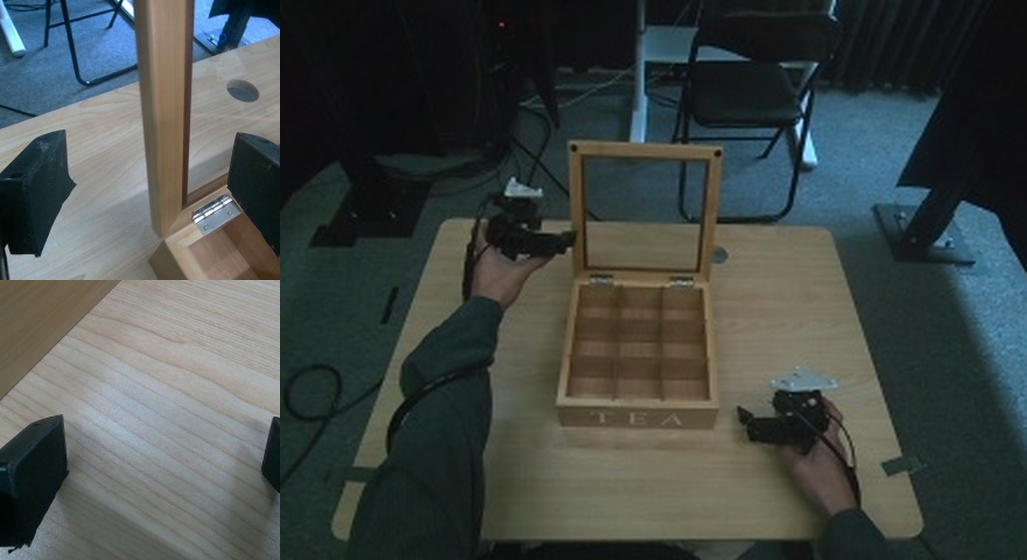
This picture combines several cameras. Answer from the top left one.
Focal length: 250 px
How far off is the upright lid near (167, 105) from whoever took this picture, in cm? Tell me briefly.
The depth of the upright lid near (167, 105) is 12.4 cm.
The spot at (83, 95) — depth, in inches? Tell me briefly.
In camera coordinates, the spot at (83, 95) has a depth of 45.3 in.
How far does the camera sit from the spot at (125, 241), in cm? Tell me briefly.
In camera coordinates, the spot at (125, 241) has a depth of 24.3 cm.
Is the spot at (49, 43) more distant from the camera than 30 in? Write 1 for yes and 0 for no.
1
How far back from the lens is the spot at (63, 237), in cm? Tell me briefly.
In camera coordinates, the spot at (63, 237) has a depth of 23.8 cm.
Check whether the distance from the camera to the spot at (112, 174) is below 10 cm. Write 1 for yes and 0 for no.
0
